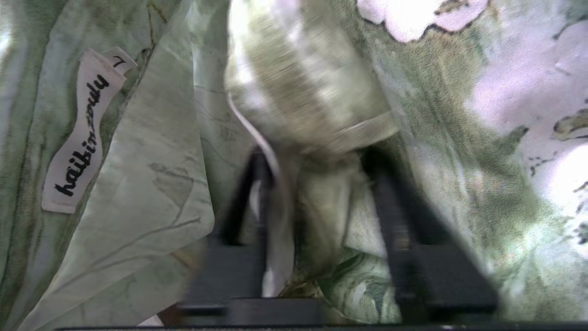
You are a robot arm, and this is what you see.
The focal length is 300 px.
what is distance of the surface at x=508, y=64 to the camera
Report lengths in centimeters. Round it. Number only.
10
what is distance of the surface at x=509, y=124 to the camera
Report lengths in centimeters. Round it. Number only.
10
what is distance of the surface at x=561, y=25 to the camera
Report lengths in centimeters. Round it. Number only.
9
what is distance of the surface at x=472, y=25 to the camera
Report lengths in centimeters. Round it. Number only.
10
